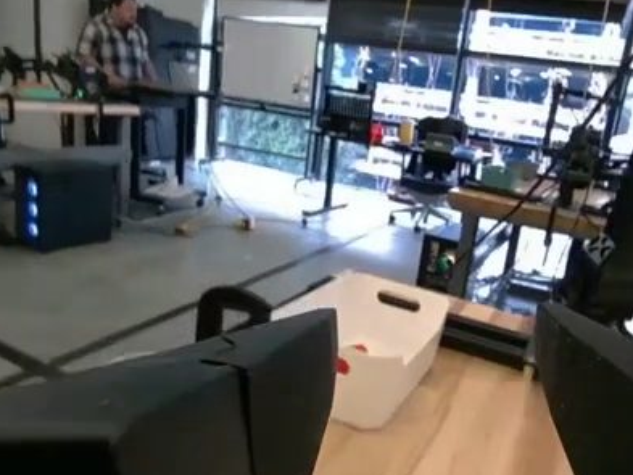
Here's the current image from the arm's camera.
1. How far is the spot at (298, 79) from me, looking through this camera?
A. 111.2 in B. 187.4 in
B
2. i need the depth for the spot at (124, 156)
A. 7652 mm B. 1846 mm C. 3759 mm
C
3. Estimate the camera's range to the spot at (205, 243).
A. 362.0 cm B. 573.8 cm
A
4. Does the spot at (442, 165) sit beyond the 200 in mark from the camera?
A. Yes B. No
B
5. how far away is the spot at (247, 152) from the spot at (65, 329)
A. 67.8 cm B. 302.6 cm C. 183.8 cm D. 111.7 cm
B
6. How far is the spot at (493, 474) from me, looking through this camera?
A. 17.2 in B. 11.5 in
A
